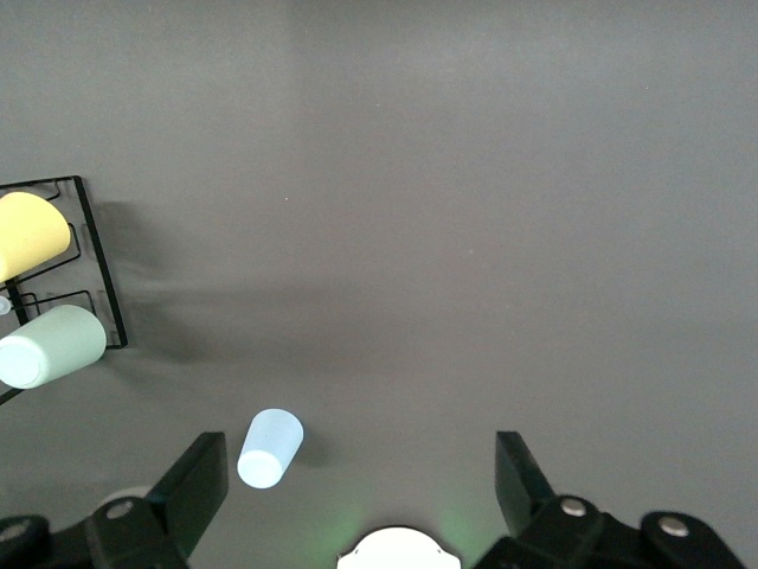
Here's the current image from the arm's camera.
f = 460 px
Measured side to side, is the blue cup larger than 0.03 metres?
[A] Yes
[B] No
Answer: A
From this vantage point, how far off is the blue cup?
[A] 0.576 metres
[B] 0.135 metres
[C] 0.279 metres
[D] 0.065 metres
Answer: A
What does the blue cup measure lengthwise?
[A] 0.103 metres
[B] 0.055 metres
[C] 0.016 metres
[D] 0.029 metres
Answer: A
